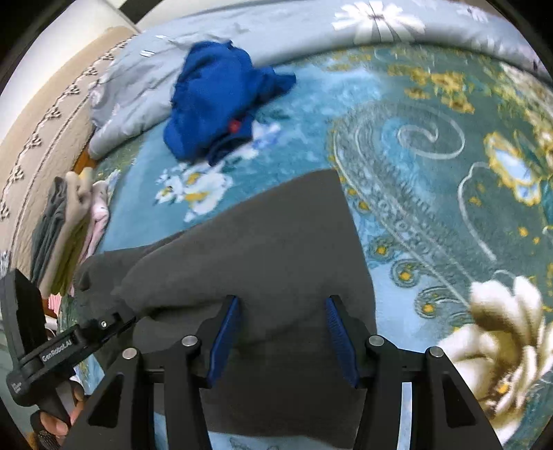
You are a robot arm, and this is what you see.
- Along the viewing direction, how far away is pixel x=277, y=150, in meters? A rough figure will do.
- Looking through the camera, pixel x=277, y=150 is about 0.22 meters away.
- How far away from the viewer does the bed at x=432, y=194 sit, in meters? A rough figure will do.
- Relative to the camera, the bed at x=432, y=194 sits at a depth of 0.13 meters.
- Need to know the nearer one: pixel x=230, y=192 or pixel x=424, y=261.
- Comparing pixel x=230, y=192 with pixel x=424, y=261, the nearer to the camera is pixel x=424, y=261.
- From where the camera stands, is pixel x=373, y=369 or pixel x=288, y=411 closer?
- Between pixel x=373, y=369 and pixel x=288, y=411, the one that comes first in depth is pixel x=373, y=369.
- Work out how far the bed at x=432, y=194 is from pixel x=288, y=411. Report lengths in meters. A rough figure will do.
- The bed at x=432, y=194 and pixel x=288, y=411 sit about 0.19 meters from each other.
